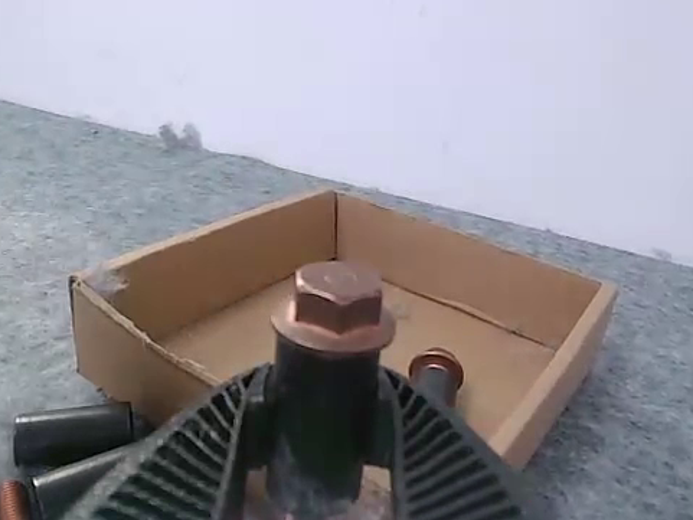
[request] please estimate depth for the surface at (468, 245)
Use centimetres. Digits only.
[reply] 31.7
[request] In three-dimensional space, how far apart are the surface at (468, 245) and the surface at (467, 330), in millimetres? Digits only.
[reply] 41
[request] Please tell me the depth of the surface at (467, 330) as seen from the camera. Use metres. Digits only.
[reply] 0.318
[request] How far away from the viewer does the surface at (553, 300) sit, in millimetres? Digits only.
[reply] 299
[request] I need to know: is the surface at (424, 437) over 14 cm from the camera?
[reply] no
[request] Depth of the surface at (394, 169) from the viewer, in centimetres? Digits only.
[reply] 49.4
